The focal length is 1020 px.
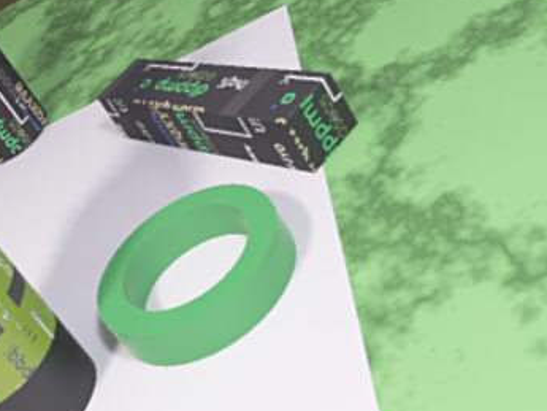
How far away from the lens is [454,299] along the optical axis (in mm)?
462

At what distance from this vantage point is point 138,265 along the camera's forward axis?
22.25 inches

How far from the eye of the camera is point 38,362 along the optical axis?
0.50m

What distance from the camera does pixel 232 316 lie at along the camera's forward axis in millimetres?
500

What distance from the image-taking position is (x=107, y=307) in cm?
53.7
